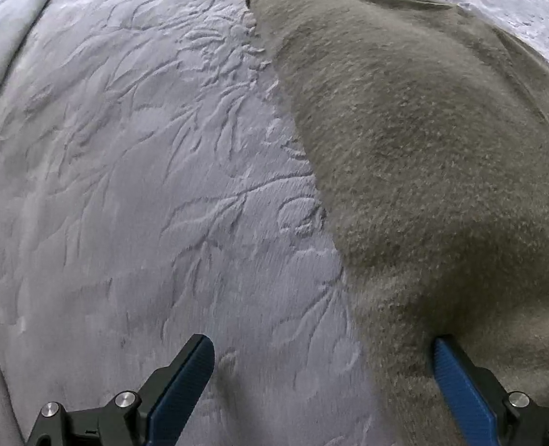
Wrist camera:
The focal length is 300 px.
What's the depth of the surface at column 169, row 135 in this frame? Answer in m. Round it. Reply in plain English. The surface at column 169, row 135 sits 0.15 metres from the camera.
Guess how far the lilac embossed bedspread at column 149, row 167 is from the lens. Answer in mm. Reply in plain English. In camera coordinates, the lilac embossed bedspread at column 149, row 167 has a depth of 144 millimetres.
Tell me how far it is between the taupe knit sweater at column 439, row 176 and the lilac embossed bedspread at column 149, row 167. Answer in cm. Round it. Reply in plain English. The distance of the taupe knit sweater at column 439, row 176 from the lilac embossed bedspread at column 149, row 167 is about 14 centimetres.
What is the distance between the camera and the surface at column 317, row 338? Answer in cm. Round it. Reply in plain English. The estimated depth of the surface at column 317, row 338 from the camera is 12 centimetres.
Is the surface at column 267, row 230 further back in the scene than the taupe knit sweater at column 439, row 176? Yes.
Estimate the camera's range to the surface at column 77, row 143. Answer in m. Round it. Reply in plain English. The estimated depth of the surface at column 77, row 143 from the camera is 0.15 metres.
